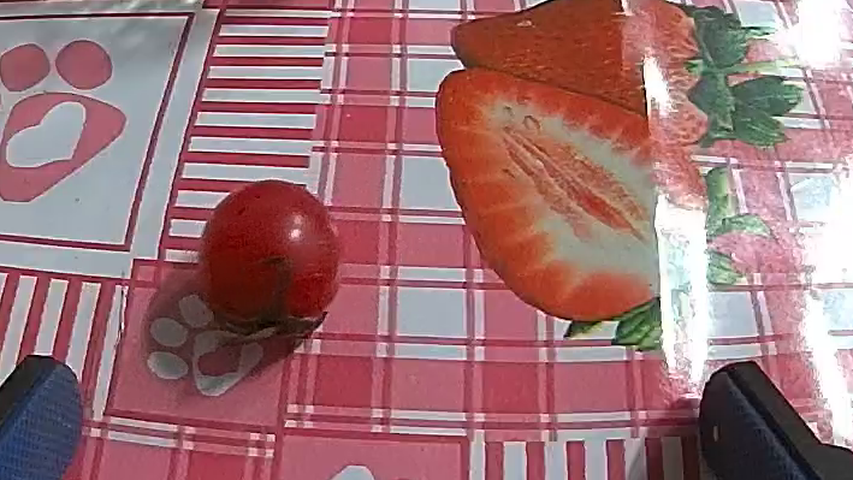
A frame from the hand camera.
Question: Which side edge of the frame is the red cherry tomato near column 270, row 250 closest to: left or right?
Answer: left

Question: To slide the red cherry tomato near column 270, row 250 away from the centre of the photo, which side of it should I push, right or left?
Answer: right

